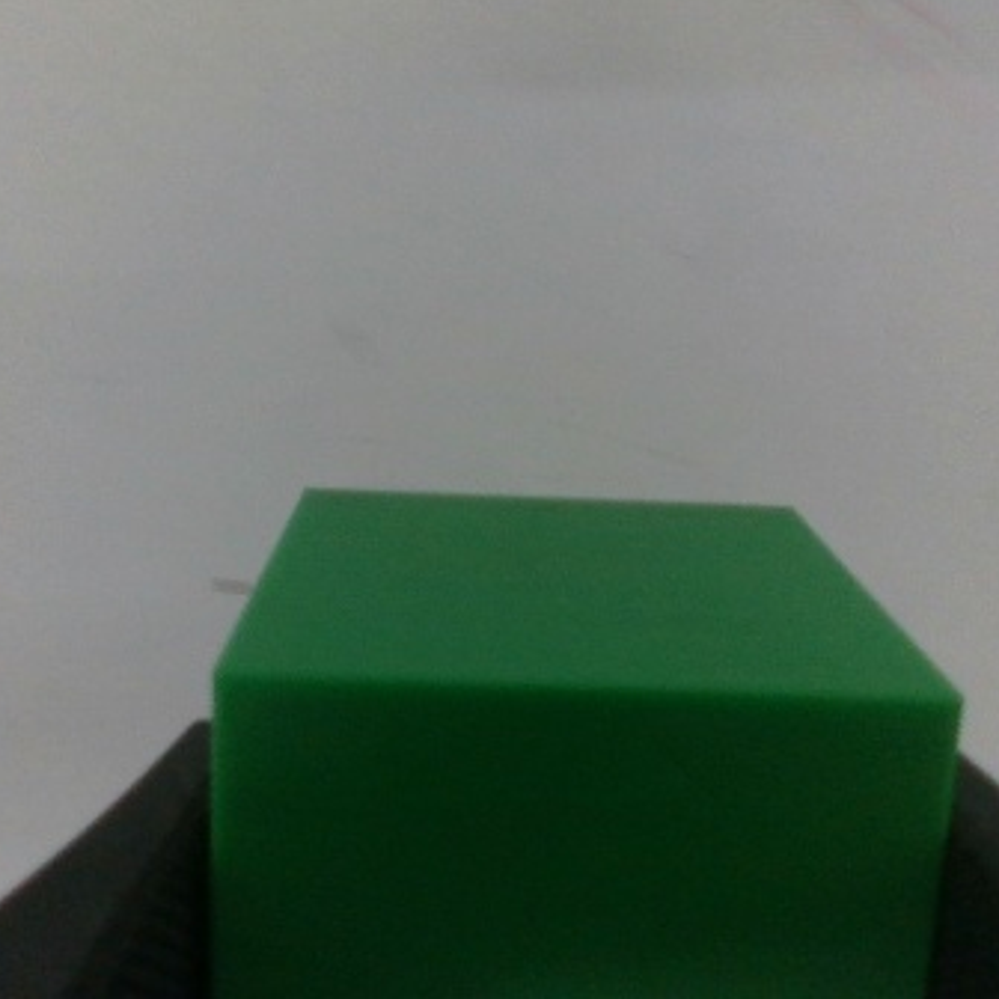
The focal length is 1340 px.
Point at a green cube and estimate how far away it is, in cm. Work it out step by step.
Position in the image: (584, 721)
Endpoints: (215, 744), (955, 744)
Span in the image = 955 - 215 = 740 px
Actual span: about 5.8 cm
Distance = focal length * actual span / span in the image = 1340 * 5.8 / 740 = 10.5 cm
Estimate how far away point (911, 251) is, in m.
0.289
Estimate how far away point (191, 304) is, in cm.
28.8
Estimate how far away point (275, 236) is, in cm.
28.9
